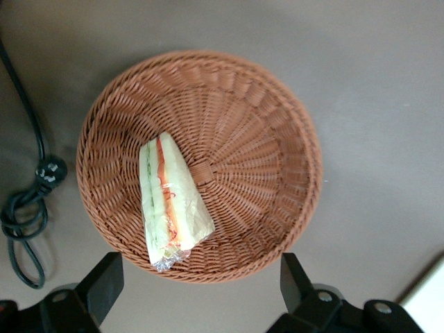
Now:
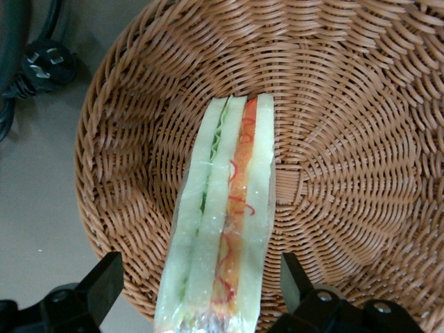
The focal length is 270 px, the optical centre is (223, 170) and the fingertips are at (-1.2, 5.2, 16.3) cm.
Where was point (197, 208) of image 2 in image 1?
[150, 206]
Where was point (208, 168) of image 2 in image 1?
[149, 184]
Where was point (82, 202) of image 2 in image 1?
[92, 217]
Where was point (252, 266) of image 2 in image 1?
[181, 219]
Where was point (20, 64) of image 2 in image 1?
[38, 179]
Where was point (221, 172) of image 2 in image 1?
[155, 183]
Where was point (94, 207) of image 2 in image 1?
[99, 217]
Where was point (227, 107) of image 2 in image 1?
[149, 148]
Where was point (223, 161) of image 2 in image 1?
[154, 178]
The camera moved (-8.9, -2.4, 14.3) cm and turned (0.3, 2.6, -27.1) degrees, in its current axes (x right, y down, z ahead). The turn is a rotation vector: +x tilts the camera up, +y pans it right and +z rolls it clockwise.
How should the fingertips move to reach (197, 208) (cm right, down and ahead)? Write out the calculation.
Same point in image 1: (150, 206)
Lens distortion: small
Corrected for the turn = (150, 206) rotated by (-0.3, -2.6, 27.1) degrees = (128, 167)
Shift in x = 128 - 197 = -69 px
Pixels from centre = 128 - 223 = -95 px
Depth = (focal length · move right - pixels from centre · move ahead) / shift = (270 · (-8.9) - (-95) · 14.3) / (-69) = (-2403 - (-1358.5)) / (-69) = -1044.5 / (-69) = 15.1 cm
Right of the camera = (x - centre x) · depth / focal length = (197 - 223) · 15.1 / 270 = -1.5 cm
Down from the camera = (y - centre y) · depth / focal length = (208 - 170) · 15.1 / 270 = 2.1 cm
Offset = (right, down, depth) - fingertips = (-1.5, 2.1, 15.1) - (-1.2, 5.2, 16.3) = (-0.3, -3.1, -1.2) cm
Would the fingertips close on that exact spot? no
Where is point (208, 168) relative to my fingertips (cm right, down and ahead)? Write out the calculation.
Same point in image 1: (149, 184)
Lens distortion: small
Corrected for the turn = (149, 184) rotated by (-0.3, -2.6, 27.1) degrees = (138, 147)
Shift in x = 138 - 208 = -70 px
Pixels from centre = 138 - 223 = -85 px
Depth = (focal length · move right - pixels from centre · move ahead) / shift = (270 · (-8.9) - (-85) · 14.3) / (-70) = (-2403 - (-1215.5)) / (-70) = -1187.5 / (-70) = 17.0 cm
Right of the camera = (x - centre x) · depth / focal length = (208 - 223) · 17.0 / 270 = -0.9 cm
Down from the camera = (y - centre y) · depth / focal length = (168 - 170) · 17.0 / 270 = -0.1 cm
Offset = (right, down, depth) - fingertips = (-0.9, -0.1, 17.0) - (-1.2, 5.2, 16.3) = (0.3, -5.3, 0.7) cm
Would the fingertips close on that exact spot? no
